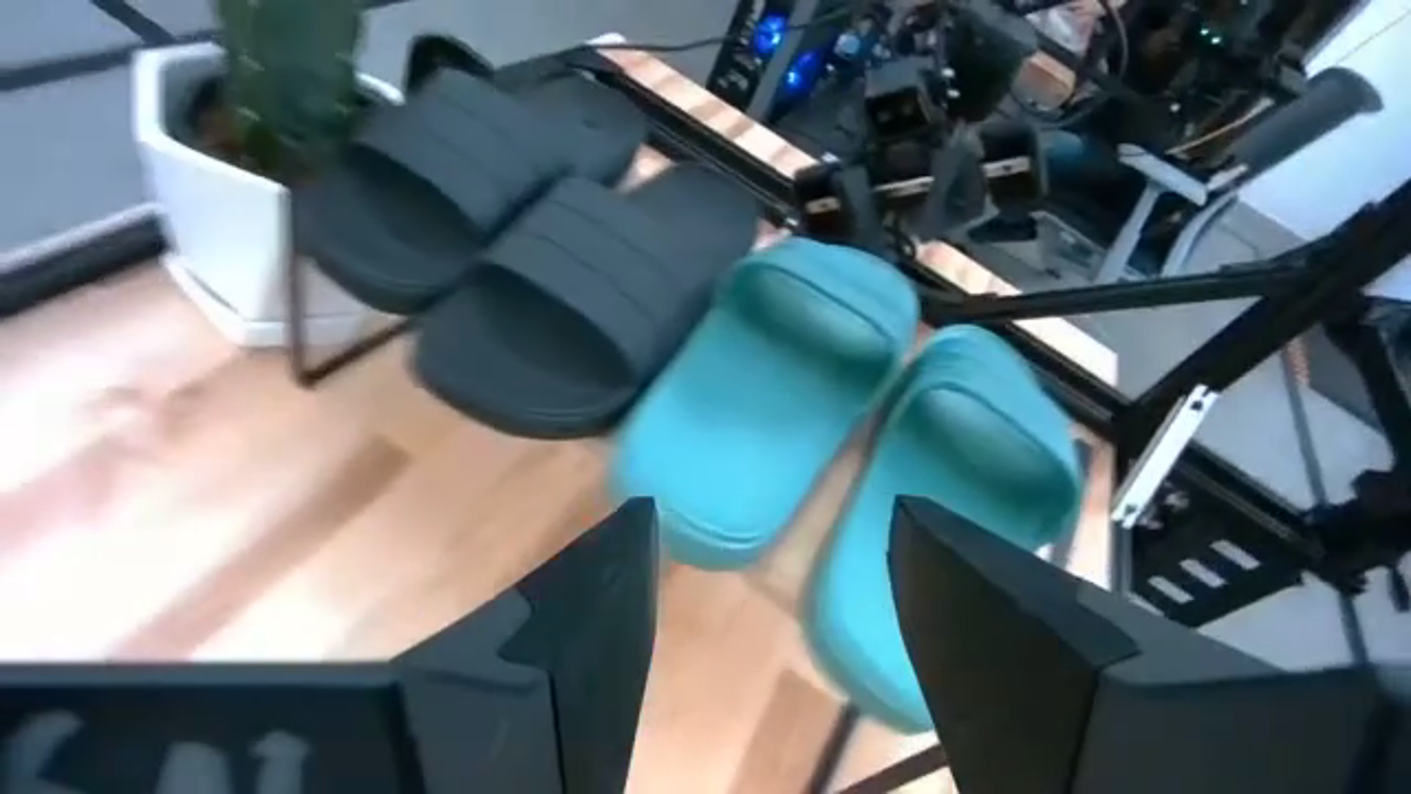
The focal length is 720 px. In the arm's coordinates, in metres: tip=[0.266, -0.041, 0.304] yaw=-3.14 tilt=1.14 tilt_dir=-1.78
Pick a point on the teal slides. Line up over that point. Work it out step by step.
Teal slides: at (759, 409)
Spot straight below the gripper: below the image
Offset right in the image ≈ 0.076 m
Offset up in the image ≈ 0.170 m
Image right, in the arm's axes = (cos(yaw), sin(yaw)) = (cos(-3.14), sin(-3.14)) = (-1.000, -0.002)
Image up, in the arm's axes = (-sin(yaw), cos(yaw)) = (0.002, -1.000)
Move = offset right · image right + offset up · image up = 0.076 · (-1.000, -0.002) + 0.170 · (0.002, -1.000) = (-0.076, -0.170) m
New position = tip + move = (0.266, -0.041) + (-0.076, -0.170) = (0.190, -0.211) m
Length of the move = √((-0.076)² + (-0.170)²) = 0.186 m
Lined up to begin with (within 0.02 m)? 0.186 ≥ 0.02, so no
